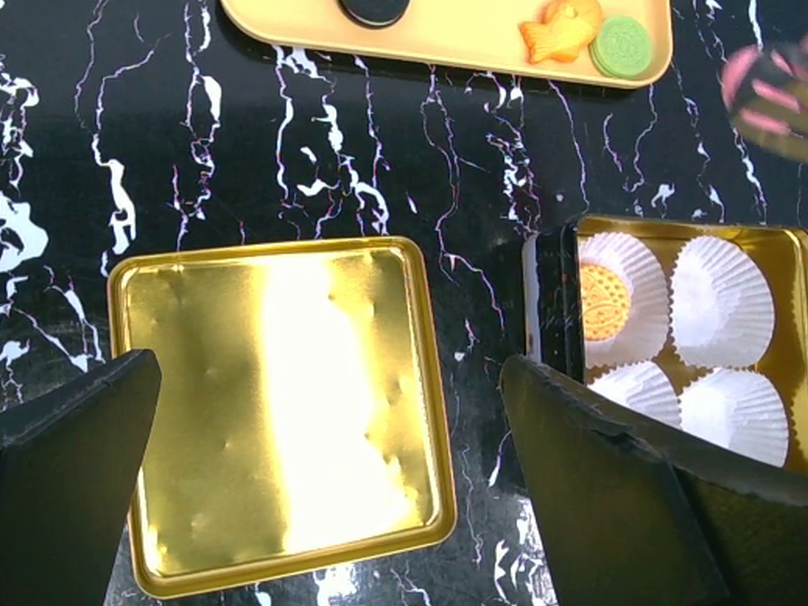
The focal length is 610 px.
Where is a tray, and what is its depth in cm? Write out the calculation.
Location: (299, 452)
Opposite edges: (262, 247), (298, 570)
Apparent size = √((298 - 262)² + (570 - 247)²) = 325 px
True size ≈ 17.8 cm
Depth = focal length · true size / apparent size = 610 · 17.8 / 325 = 33.4 cm
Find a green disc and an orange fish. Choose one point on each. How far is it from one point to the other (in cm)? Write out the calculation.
Green disc: at (621, 50), depth ≈ 40.6 cm
Orange fish: at (573, 19), depth ≈ 39.1 cm
Difference across the image ≈ 4.1 cm
Depth difference = 40.6 - 39.1 = 1.5 cm
Straight-line distance = √(difference across the image² + depth difference²) = √(4.1² + 1.5²) = 4.4 cm
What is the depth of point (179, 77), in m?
0.35
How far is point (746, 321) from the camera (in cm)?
38.7
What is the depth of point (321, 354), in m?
0.34
